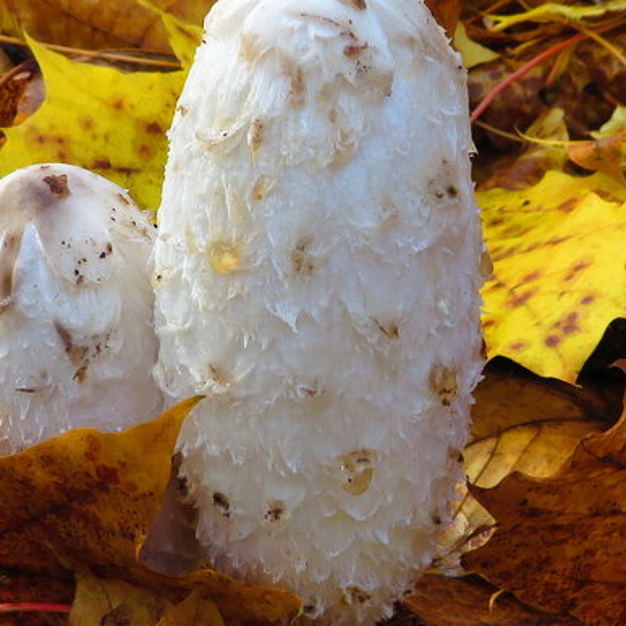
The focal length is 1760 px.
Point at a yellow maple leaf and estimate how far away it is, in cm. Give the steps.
Location: (97, 123)
Edge pixels: (7, 126), (165, 130)
Apparent span = √((165 − 7)² + (130 − 126)²) = 158 px
Real span ≈ 3.3 cm
Depth = focal length × real span ÷ apparent span = 1760 × 3.3 ÷ 158 = 36.8 cm
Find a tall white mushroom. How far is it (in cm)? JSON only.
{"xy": [321, 287], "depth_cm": 28.2}
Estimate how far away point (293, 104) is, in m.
0.270
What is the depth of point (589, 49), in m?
0.461
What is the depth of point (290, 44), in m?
0.269
